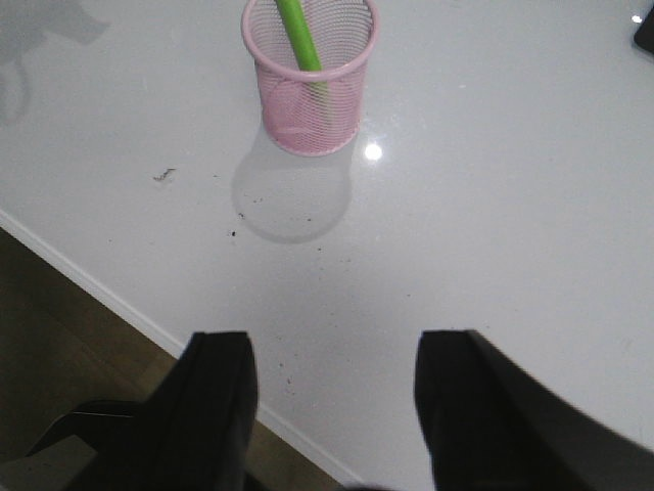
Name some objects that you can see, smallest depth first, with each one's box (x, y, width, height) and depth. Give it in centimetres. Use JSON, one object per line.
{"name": "black object", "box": [65, 332, 195, 159], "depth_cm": 8.2}
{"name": "black object", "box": [415, 331, 239, 160], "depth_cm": 8.6}
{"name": "green pen", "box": [276, 0, 46, 72], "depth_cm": 35.2}
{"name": "pink mesh pen holder", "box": [242, 0, 136, 157], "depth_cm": 35.3}
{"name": "black object", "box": [634, 7, 20, 46], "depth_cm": 45.8}

